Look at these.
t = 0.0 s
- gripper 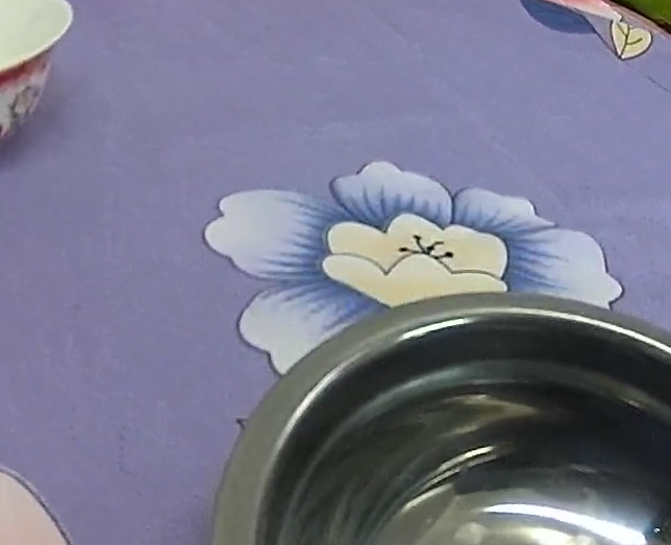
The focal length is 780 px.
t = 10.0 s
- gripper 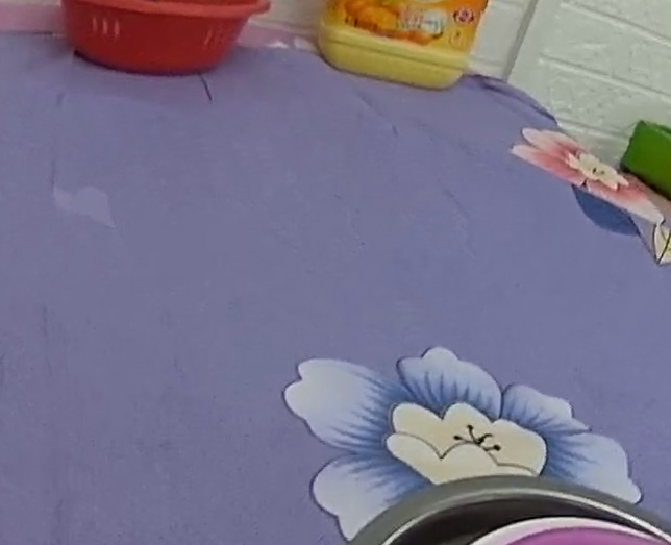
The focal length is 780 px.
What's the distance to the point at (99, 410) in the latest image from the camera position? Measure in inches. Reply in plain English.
Its depth is about 10.1 inches.
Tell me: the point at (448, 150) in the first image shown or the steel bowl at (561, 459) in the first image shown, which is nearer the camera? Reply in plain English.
That would be the steel bowl at (561, 459) in the first image shown.
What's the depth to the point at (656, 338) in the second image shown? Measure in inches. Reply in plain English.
Depth: 15.9 inches.
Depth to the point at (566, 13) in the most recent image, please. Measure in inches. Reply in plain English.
Around 33.0 inches.
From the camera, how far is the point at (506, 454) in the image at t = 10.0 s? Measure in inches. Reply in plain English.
Maybe 11.3 inches.
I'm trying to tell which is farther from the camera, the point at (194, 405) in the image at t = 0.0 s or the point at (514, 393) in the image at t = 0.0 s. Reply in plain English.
I think the point at (194, 405) in the image at t = 0.0 s.
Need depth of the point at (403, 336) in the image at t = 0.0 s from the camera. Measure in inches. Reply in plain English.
About 6.1 inches from the camera.
